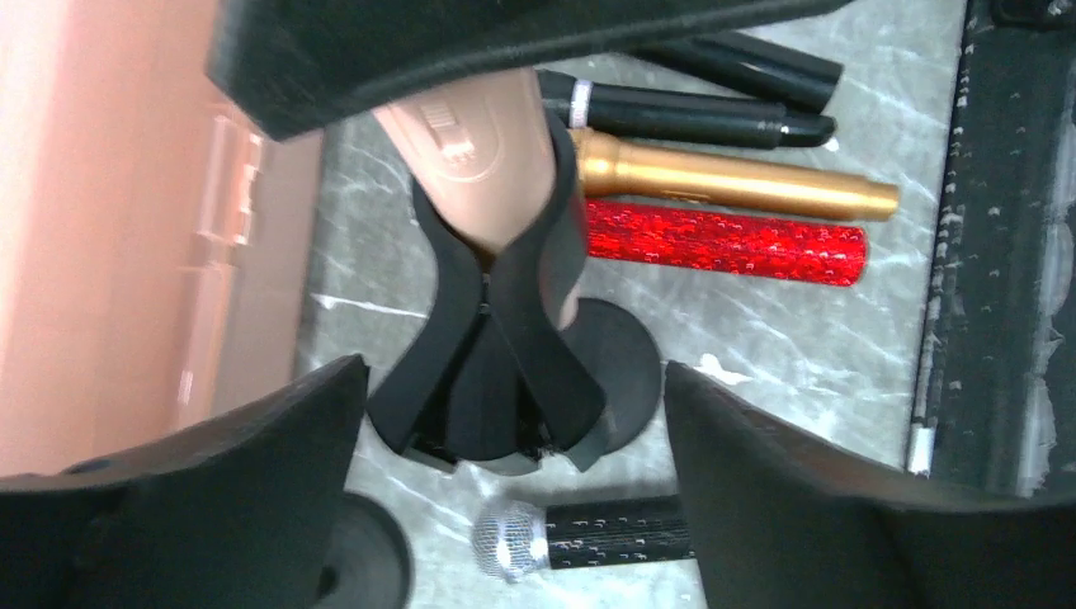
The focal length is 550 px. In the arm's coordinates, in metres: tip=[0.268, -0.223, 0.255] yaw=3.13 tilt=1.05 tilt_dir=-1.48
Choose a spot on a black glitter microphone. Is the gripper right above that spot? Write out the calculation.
Black glitter microphone: at (603, 533)
Spot straight below the gripper: (514, 372)
Gap right in the picture ≈ 0.012 m
Gap up in the picture ≈ -0.091 m
Picture right, in the arm's axes = (cos(yaw), sin(yaw)) = (cos(3.13), sin(3.13)) = (-1.000, 0.012)
Picture up, in the arm's axes = (-sin(yaw), cos(yaw)) = (-0.012, -1.000)
Move = gap right × picture right + gap up × picture up = 0.012 × (-1.000, 0.012) + (-0.091) × (-0.012, -1.000) = (-0.011, 0.091) m
Target = tip + move = (0.268, -0.223) + (-0.011, 0.091) = (0.257, -0.132) m
Distance to move = √((-0.011)² + 0.091²) = 0.092 m
Lined up (within 0.02 m)? 0.092 ≥ 0.02, so no
